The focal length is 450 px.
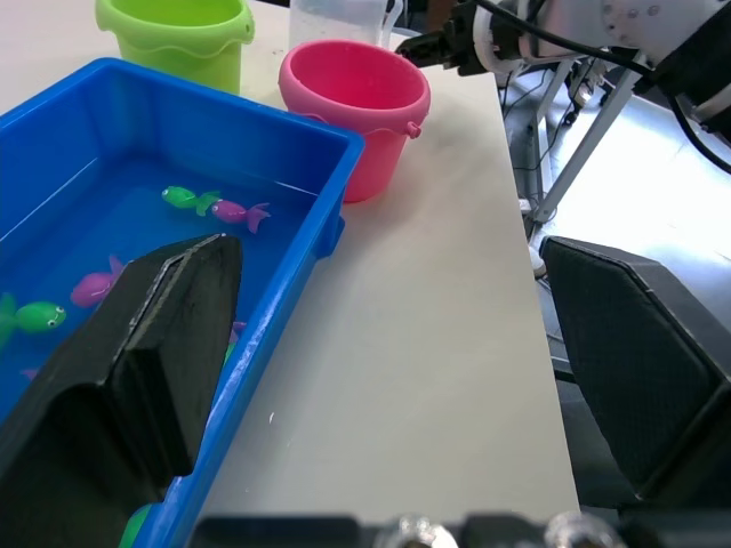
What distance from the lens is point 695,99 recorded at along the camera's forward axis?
1.034 ft

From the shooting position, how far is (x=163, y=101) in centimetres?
32.0

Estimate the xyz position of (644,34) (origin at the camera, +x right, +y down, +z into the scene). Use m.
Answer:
(0.198, -0.169, 0.316)

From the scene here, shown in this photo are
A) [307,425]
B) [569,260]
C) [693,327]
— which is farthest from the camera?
[307,425]

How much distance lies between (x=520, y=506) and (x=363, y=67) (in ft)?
1.164

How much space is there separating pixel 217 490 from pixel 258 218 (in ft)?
0.584

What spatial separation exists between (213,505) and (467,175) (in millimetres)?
359

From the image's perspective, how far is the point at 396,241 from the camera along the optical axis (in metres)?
0.364

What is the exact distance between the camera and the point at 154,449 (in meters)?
0.064

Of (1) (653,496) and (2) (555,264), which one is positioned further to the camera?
(2) (555,264)

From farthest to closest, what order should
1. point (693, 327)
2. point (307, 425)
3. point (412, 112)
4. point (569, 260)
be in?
1. point (412, 112)
2. point (307, 425)
3. point (569, 260)
4. point (693, 327)

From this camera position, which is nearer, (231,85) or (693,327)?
(693,327)

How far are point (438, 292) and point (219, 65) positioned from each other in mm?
259

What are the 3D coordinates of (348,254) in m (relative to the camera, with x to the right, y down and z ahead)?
(-0.013, -0.014, 0.342)

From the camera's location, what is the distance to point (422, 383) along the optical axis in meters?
0.282

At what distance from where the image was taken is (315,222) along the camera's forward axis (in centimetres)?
24.5

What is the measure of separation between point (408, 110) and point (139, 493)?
12.19 inches

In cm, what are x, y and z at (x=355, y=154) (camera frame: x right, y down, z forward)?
(-0.6, -7.6, 29.0)

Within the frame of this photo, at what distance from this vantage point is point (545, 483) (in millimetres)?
252

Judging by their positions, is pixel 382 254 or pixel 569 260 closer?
pixel 569 260

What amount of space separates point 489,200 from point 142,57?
12.55 inches

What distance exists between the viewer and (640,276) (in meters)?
0.070

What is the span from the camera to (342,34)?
467 mm
